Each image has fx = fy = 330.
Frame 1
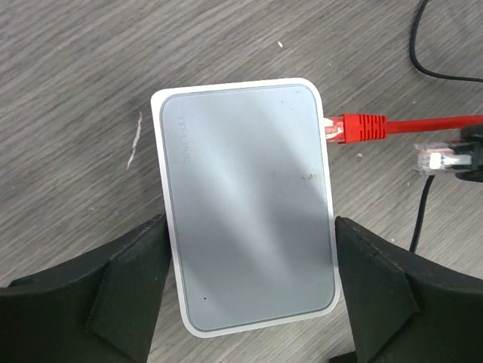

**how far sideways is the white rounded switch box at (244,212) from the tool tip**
0.3 centimeters to the left

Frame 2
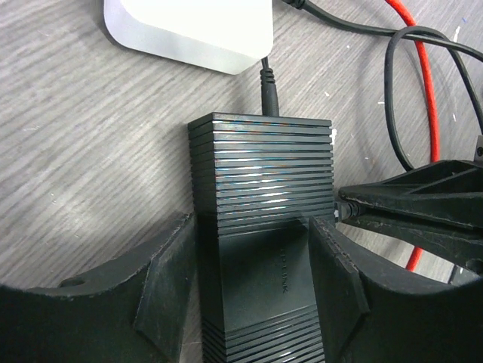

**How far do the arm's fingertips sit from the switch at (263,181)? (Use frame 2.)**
2.1 centimeters

